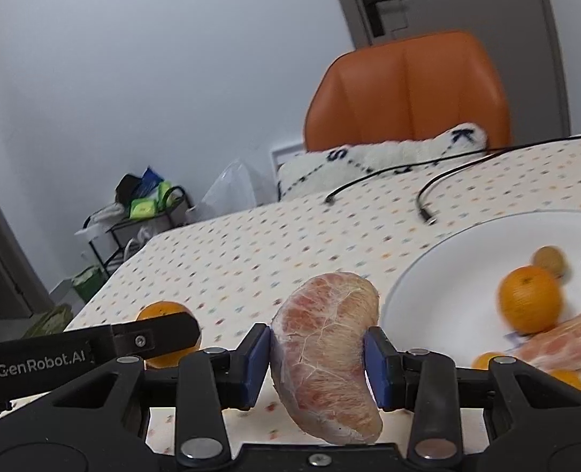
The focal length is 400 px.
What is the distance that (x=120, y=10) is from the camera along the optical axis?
158.1 centimetres

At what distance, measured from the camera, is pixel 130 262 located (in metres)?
0.567

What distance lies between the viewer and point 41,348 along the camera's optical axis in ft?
0.362

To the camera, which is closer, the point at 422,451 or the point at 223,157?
the point at 422,451

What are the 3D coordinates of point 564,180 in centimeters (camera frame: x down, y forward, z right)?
(-6.0, 35.0, 28.9)

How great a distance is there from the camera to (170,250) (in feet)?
1.814

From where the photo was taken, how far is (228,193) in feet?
5.452

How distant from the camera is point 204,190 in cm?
197.8

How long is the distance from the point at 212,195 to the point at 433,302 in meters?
1.510

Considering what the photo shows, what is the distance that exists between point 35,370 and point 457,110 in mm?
819

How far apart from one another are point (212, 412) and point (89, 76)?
2.177 meters

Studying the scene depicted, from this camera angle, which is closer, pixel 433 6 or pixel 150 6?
pixel 433 6

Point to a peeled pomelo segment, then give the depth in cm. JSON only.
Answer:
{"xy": [327, 356], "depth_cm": 12.3}

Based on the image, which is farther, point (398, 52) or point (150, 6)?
point (150, 6)

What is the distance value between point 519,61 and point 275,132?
1.121 m

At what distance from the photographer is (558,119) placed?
1.422 m

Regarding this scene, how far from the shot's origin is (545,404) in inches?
2.67

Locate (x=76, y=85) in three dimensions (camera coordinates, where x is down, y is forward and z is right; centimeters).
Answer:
(-79.5, 181.1, -115.8)
